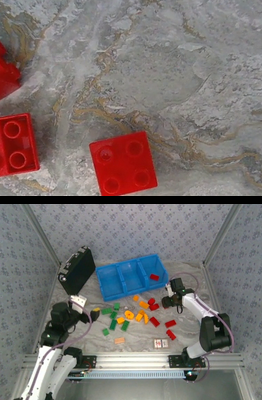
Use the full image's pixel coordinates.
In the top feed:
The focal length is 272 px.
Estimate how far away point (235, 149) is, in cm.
16.7
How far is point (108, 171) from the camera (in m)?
0.145
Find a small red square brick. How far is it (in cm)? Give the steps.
Pixel: (122, 163)
Opposite edges: (95, 171), (152, 158)
Size in the image = √((152 − 95)² + (171 − 158)²) = 58 px
Actual size ≈ 3.1 cm
Depth = focal length × actual size / size in the image = 272 × 3.1 / 58 = 14.5 cm
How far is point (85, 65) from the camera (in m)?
0.162
